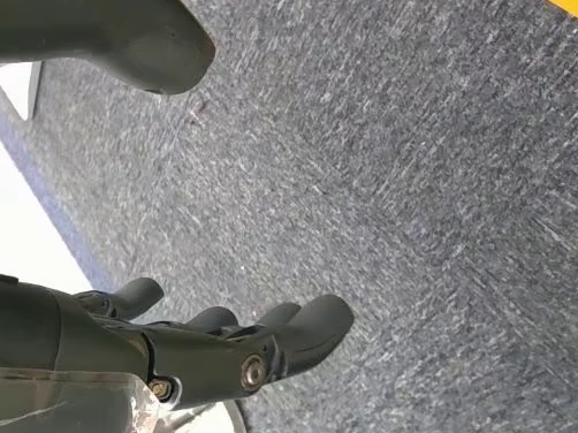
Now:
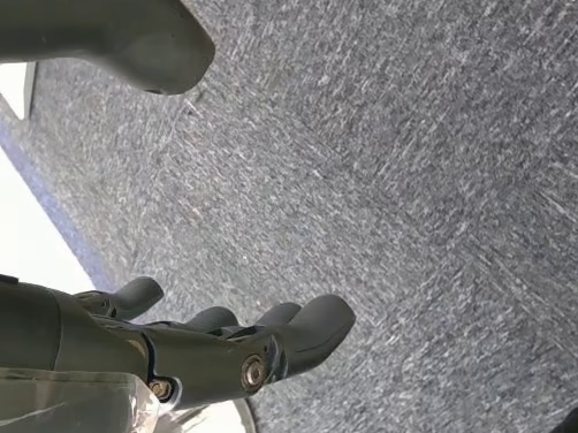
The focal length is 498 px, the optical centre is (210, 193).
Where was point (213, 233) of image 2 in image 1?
[212, 242]
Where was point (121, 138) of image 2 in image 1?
[123, 144]
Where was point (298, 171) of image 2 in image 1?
[298, 185]
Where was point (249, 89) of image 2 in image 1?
[251, 102]
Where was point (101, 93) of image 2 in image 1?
[105, 98]
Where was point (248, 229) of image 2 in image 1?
[246, 240]
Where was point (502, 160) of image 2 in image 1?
[500, 185]
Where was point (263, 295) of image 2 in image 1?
[259, 306]
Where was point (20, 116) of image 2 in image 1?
[23, 117]
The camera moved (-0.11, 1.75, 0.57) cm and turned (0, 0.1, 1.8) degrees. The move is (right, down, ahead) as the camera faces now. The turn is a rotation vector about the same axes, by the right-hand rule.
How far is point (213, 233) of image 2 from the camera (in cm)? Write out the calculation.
Match in image 1: (212, 242)
Lens distortion: small
Without the rotation = (212, 242) rotated by (0, -0.1, -1.8) degrees = (213, 242)
Disparity in y = 242 - 233 = 9 px, too small to triangulate
Depth by eye ≈ 90.9 cm
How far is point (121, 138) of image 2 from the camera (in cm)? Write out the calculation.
Match in image 1: (123, 144)
Lens distortion: small
Without the rotation = (123, 144) rotated by (0, -0.1, -1.8) degrees = (121, 147)
Disparity in y = 147 - 138 = 9 px, too small to triangulate
Depth by eye ≈ 104.7 cm
